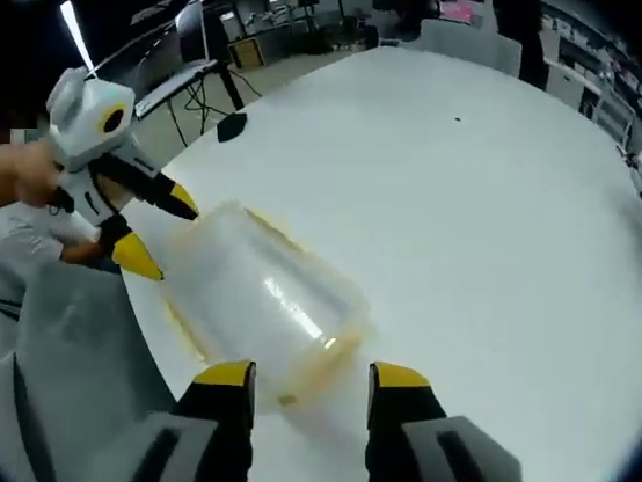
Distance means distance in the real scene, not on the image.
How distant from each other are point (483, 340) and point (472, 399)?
0.178ft

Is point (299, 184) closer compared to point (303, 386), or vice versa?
point (303, 386)

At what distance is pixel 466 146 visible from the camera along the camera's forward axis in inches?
12.30

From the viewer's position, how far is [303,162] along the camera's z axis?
35.4cm

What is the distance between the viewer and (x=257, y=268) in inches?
10.35

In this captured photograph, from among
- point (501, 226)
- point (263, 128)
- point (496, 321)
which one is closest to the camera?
point (496, 321)

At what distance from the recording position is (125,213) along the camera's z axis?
1.370ft

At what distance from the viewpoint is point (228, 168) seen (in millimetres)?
394

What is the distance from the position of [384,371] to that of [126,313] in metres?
0.37

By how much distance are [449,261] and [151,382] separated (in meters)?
0.37

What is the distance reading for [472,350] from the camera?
168 millimetres

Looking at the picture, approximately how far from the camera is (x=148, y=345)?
230 mm

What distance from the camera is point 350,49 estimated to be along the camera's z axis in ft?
10.49

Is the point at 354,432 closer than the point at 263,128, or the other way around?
the point at 354,432

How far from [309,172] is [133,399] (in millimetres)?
382

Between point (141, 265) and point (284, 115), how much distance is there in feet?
1.43

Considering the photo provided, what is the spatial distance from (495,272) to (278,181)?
0.30 m

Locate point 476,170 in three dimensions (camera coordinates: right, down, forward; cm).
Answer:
(21.9, -9.8, 28.1)

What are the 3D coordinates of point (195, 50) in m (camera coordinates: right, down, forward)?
(-0.374, -0.591, 0.501)

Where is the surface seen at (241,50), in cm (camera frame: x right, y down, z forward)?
(-134.0, -339.0, 316.6)

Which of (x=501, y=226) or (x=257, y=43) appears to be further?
(x=257, y=43)

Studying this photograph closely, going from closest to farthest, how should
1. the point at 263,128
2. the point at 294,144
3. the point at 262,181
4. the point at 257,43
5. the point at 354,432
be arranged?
the point at 354,432 → the point at 262,181 → the point at 294,144 → the point at 263,128 → the point at 257,43

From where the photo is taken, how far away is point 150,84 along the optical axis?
339.5 centimetres
